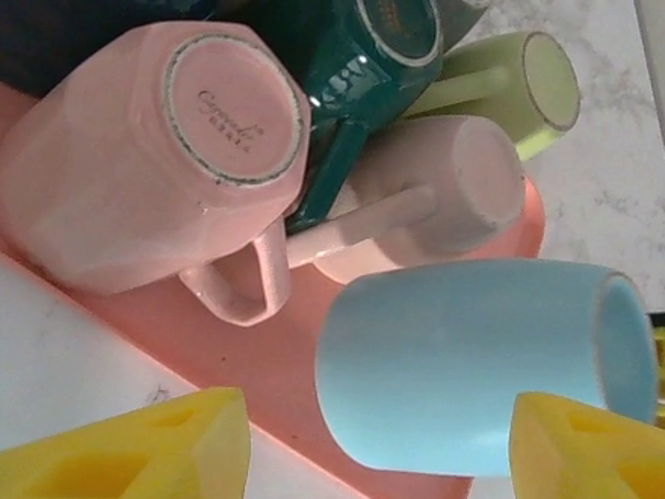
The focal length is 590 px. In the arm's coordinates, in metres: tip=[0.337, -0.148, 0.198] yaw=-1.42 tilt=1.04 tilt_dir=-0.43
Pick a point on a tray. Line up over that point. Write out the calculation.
Tray: pixel (219, 363)
Where the gripper would land: (54, 408)
Gap right in the image ~ 0.067 m
Gap up in the image ~ 0.021 m
Image right, in the arm's axes = (cos(yaw), sin(yaw)) = (cos(-1.42), sin(-1.42)) = (0.150, -0.989)
Image up, in the arm's axes = (-sin(yaw), cos(yaw)) = (0.989, 0.150)
Move = gap right * image right + gap up * image up = 0.067 * (0.150, -0.989) + 0.021 * (0.989, 0.150) = (0.031, -0.063) m
Target = tip + move = (0.337, -0.148) + (0.031, -0.063) = (0.368, -0.211) m
Distance to move = sqrt(0.031**2 + (-0.063)**2) = 0.070 m
Lined up to begin with (within 0.02 m)? 0.070 >= 0.02, so no
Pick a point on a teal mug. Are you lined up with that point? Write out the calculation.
Teal mug: pixel (348, 29)
Where the gripper would land: (54, 408)
Gap right in the image ~ 0.049 m
Gap up in the image ~ 0.136 m
Image right, in the arm's axes = (cos(yaw), sin(yaw)) = (cos(-1.42), sin(-1.42)) = (0.150, -0.989)
Image up, in the arm's axes = (-sin(yaw), cos(yaw)) = (0.989, 0.150)
Move = gap right * image right + gap up * image up = 0.049 * (0.150, -0.989) + 0.136 * (0.989, 0.150) = (0.142, -0.028) m
Target = tip + move = (0.337, -0.148) + (0.142, -0.028) = (0.479, -0.176) m
Distance to move = sqrt(0.142**2 + (-0.028)**2) = 0.145 m
Lined up (within 0.02 m)? 0.145 >= 0.02, so no
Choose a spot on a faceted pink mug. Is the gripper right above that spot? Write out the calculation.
Faceted pink mug: pixel (151, 164)
Where the gripper would land: (54, 408)
Gap right in the image ~ -0.015 m (as if seen from straight overhead; perspective puts the point's pixel right of the landing spot)
Gap up in the image ~ 0.064 m
Image right, in the arm's axes = (cos(yaw), sin(yaw)) = (cos(-1.42), sin(-1.42)) = (0.150, -0.989)
Image up, in the arm's axes = (-sin(yaw), cos(yaw)) = (0.989, 0.150)
Move = gap right * image right + gap up * image up = -0.015 * (0.150, -0.989) + 0.064 * (0.989, 0.150) = (0.061, 0.024) m
Target = tip + move = (0.337, -0.148) + (0.061, 0.024) = (0.398, -0.124) m
Distance to move = sqrt(0.061**2 + 0.024**2) = 0.066 m
Lined up (within 0.02 m)? 0.066 >= 0.02, so no
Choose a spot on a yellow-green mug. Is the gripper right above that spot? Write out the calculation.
Yellow-green mug: pixel (529, 80)
Where the gripper would land: (54, 408)
Gap right in the image ~ 0.174 m
Gap up in the image ~ 0.169 m
Image right, in the arm's axes = (cos(yaw), sin(yaw)) = (cos(-1.42), sin(-1.42)) = (0.150, -0.989)
Image up, in the arm's axes = (-sin(yaw), cos(yaw)) = (0.989, 0.150)
Move = gap right * image right + gap up * image up = 0.174 * (0.150, -0.989) + 0.169 * (0.989, 0.150) = (0.193, -0.147) m
Target = tip + move = (0.337, -0.148) + (0.193, -0.147) = (0.530, -0.295) m
Distance to move = sqrt(0.193**2 + (-0.147)**2) = 0.243 m
Lined up (within 0.02 m)? 0.243 >= 0.02, so no
